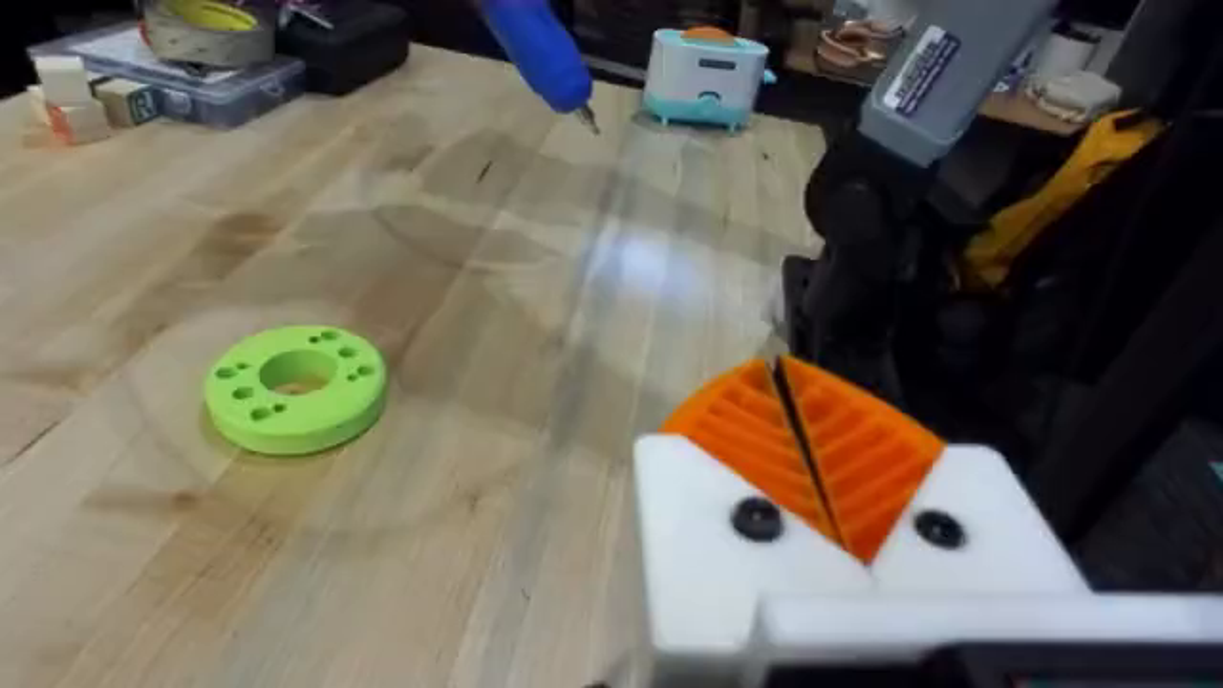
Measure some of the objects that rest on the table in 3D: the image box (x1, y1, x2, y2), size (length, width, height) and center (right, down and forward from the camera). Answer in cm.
1. green plastic ring: [204, 327, 386, 455], [8.4, 8.2, 2.0], [-16.5, 2.6, 36.8] cm

